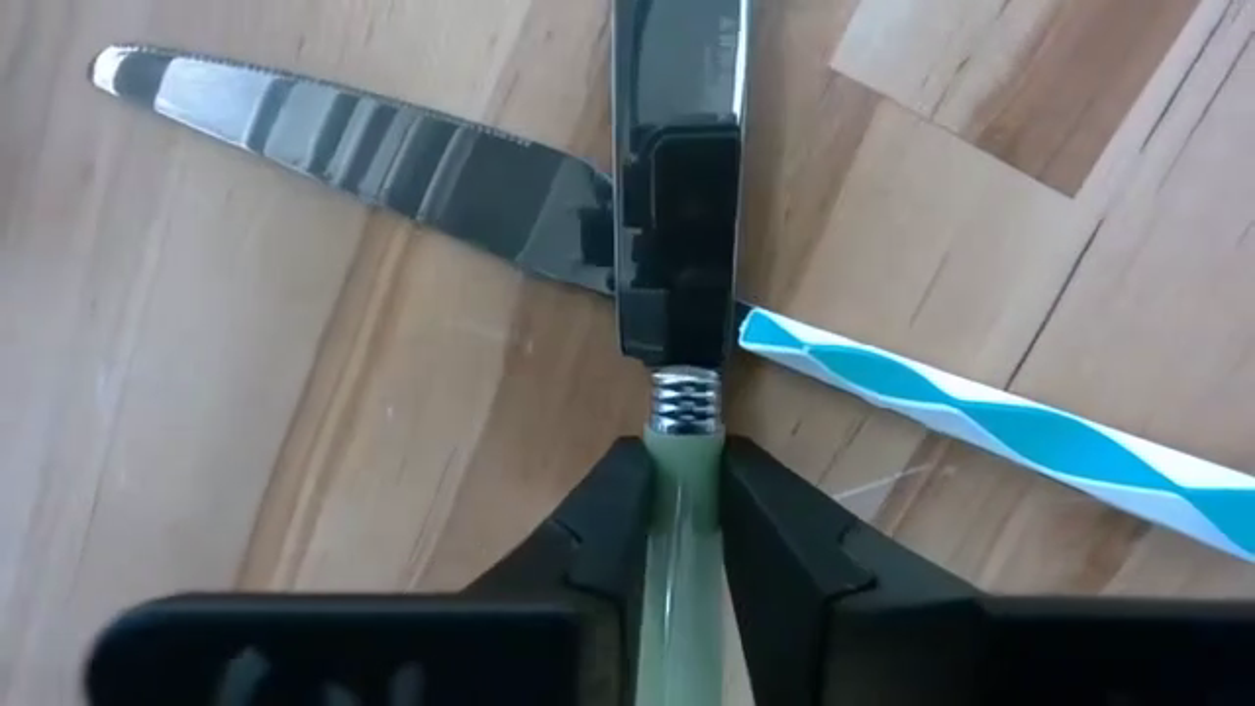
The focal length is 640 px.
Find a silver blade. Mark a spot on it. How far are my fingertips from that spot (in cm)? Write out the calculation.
Where the fingertips would meet: at (690, 470), depth ≈ 11.0 cm
Silver blade: at (485, 185), depth ≈ 9.8 cm
Ahead = object depth - fingertip depth = 9.8 - 11.0 = -1.2 cm
Right of the fingertips ≈ -3.3 cm
Down from the fingertips ≈ -4.6 cm
Distance = √(ahead² + right² + down²) = √((-1.2)² + (-3.3)² + (-4.6)²) = 5.8 cm
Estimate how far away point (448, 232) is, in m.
0.100
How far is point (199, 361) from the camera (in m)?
0.108
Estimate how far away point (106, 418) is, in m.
0.111
